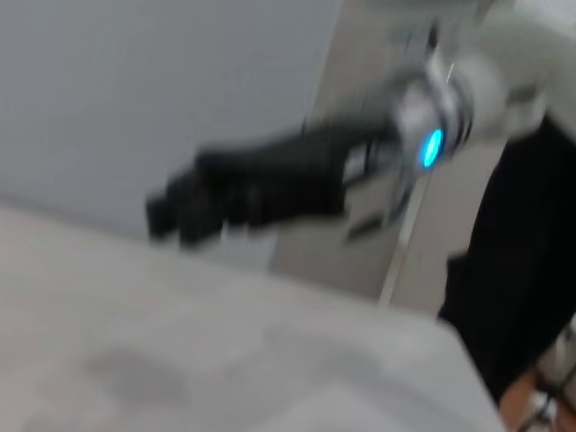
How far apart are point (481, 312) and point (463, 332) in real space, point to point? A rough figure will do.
45 millimeters
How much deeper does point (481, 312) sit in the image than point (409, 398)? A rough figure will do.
563 millimeters
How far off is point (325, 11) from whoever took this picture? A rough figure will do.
711 millimeters
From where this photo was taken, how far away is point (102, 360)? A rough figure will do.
494 millimeters
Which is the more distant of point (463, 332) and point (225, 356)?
point (463, 332)
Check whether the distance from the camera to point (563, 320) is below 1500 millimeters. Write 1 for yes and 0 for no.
1
